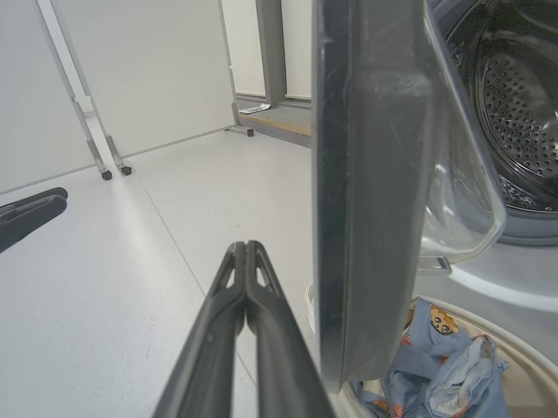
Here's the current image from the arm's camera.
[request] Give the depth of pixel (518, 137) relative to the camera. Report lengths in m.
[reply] 0.637 m
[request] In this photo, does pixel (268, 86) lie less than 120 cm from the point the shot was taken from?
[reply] no
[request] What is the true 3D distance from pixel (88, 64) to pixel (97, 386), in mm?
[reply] 1697 mm
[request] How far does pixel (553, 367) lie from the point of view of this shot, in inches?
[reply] 14.2 in
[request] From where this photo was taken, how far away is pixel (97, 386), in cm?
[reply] 55.9 cm
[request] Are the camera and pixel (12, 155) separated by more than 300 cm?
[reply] no
